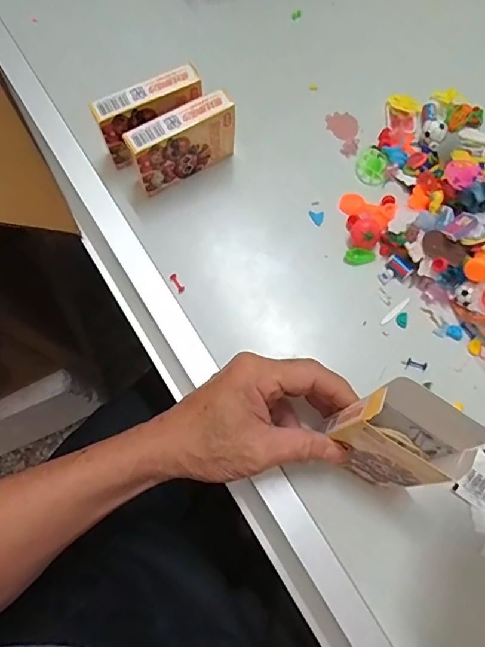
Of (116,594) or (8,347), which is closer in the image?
(116,594)

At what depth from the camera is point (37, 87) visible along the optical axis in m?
0.468

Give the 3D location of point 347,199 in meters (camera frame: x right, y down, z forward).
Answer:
(0.095, -0.112, 0.426)

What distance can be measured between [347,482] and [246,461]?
97 millimetres

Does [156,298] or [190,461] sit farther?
[156,298]

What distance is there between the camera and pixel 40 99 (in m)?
0.467

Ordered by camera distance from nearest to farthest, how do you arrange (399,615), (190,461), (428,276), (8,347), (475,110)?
1. (190,461)
2. (399,615)
3. (428,276)
4. (475,110)
5. (8,347)

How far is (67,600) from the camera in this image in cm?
39.1

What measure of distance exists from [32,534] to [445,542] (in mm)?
293

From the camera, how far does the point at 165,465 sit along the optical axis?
0.314 metres

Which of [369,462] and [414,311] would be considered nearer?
[369,462]

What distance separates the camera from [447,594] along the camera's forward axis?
0.352 metres

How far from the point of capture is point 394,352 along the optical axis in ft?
1.295

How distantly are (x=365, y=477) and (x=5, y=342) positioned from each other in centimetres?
45.8

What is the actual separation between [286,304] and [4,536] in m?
0.264

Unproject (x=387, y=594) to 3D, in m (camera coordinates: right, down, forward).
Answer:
(0.107, 0.199, 0.349)

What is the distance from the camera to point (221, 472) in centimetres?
31.1

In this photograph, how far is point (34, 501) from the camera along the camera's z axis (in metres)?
0.299

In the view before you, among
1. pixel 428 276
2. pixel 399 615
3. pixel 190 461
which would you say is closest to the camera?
pixel 190 461

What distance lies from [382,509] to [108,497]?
20.1cm

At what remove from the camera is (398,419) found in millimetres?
301

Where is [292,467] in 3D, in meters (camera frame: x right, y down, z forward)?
(0.039, 0.111, 0.364)

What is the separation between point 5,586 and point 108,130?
0.339 meters
